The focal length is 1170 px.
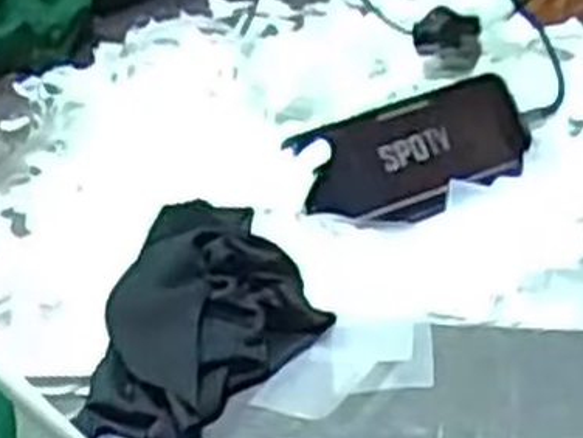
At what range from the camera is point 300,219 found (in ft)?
2.301

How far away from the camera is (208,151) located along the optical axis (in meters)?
0.769

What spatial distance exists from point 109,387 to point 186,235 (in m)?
0.103

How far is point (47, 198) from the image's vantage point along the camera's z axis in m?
0.834

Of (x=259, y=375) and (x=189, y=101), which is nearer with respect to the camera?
(x=259, y=375)

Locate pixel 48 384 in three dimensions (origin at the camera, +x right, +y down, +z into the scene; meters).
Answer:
(-0.128, 0.088, 0.638)

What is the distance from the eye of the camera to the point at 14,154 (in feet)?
2.897

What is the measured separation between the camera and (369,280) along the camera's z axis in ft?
2.230

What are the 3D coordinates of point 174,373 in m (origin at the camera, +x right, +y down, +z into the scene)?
(-0.058, 0.077, 0.593)

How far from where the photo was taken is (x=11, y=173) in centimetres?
85.2

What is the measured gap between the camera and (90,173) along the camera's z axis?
2.746 ft

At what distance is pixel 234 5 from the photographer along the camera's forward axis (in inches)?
42.67

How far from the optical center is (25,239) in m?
0.774

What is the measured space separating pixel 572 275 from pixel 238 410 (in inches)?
8.47

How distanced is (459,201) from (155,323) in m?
0.206

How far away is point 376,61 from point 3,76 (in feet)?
1.142

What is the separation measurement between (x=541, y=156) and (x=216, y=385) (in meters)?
0.278

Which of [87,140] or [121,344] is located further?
[87,140]

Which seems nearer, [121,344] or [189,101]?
[121,344]

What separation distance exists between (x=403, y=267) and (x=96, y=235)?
0.198m

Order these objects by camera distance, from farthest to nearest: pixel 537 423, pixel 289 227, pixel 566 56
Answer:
pixel 566 56
pixel 289 227
pixel 537 423

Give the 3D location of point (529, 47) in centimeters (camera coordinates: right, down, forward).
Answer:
(16.3, -11.7, 79.6)

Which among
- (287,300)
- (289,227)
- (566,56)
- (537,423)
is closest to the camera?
(537,423)
